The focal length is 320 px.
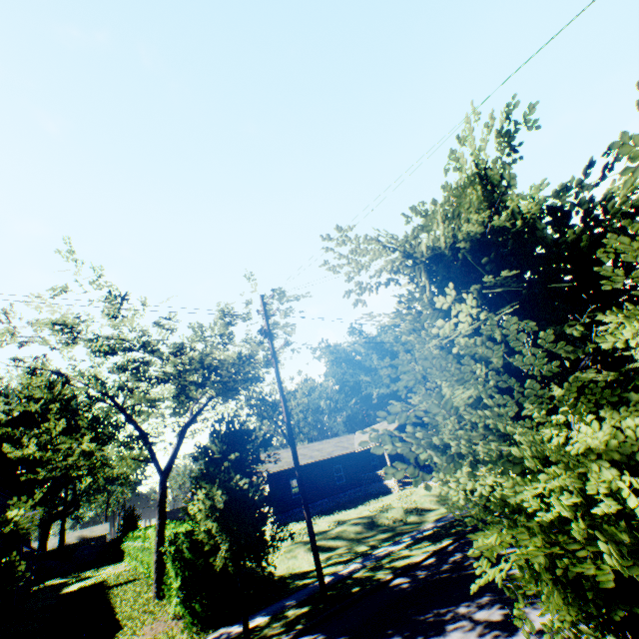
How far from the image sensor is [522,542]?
80.8 inches

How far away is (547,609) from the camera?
6.78 ft

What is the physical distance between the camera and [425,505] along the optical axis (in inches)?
818

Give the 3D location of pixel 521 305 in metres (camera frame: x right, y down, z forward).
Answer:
(1.73, -0.12, 2.74)

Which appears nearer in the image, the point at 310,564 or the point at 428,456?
the point at 428,456

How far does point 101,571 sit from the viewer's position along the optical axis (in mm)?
31656

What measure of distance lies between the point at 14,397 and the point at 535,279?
2686 inches

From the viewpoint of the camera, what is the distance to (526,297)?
2.71 m

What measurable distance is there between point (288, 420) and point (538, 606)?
8830mm

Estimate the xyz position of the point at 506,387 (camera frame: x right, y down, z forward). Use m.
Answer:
(1.62, 0.59, 2.77)

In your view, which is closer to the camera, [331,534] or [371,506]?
[331,534]

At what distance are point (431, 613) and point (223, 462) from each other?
7266mm

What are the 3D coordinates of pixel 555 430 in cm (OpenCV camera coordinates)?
(148, 70, 201)

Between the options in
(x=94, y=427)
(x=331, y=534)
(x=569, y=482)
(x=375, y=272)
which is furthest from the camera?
(x=331, y=534)

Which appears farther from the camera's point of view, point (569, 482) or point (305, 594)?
point (305, 594)

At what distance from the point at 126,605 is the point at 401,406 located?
786 inches

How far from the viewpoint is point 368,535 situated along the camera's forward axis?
17688 millimetres

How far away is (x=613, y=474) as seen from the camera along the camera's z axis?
5.74ft

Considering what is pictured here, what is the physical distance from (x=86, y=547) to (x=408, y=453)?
61.1m

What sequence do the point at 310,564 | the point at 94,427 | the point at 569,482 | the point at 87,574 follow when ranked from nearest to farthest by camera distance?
the point at 569,482
the point at 94,427
the point at 310,564
the point at 87,574

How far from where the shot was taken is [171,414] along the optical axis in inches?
780

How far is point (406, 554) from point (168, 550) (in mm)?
10816

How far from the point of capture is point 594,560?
185 cm
